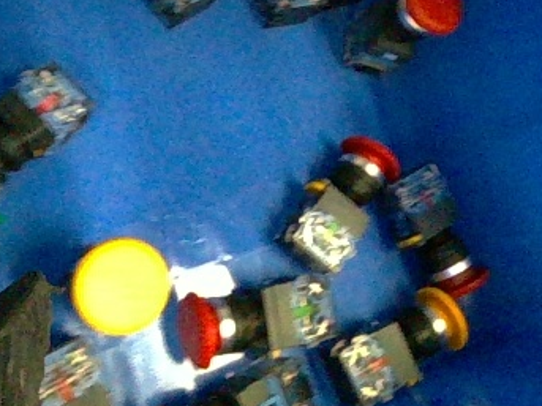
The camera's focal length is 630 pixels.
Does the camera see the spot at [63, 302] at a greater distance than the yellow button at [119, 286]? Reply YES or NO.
YES.

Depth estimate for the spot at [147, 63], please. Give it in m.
0.360 metres.

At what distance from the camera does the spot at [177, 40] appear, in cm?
37.0 centimetres.

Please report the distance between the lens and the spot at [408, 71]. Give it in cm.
40.1 centimetres.

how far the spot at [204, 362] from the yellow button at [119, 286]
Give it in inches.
3.0 inches.

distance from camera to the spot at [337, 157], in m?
0.402 metres.

